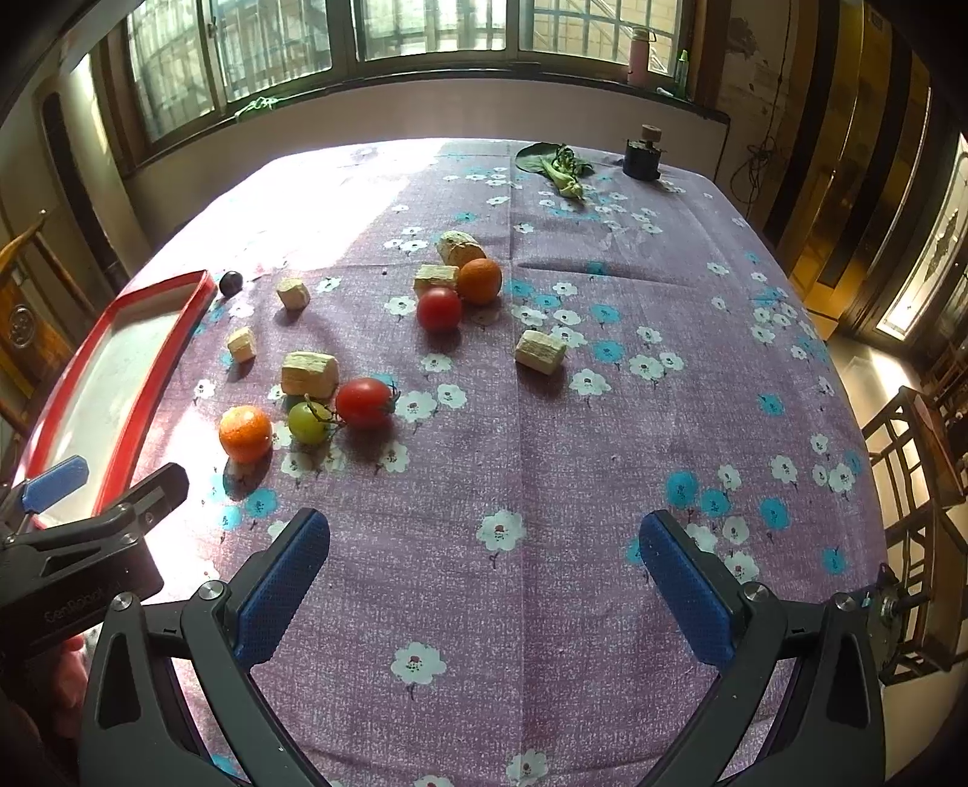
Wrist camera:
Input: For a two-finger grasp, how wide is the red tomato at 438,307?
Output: 3.1 cm
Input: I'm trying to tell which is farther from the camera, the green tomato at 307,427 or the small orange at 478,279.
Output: the small orange
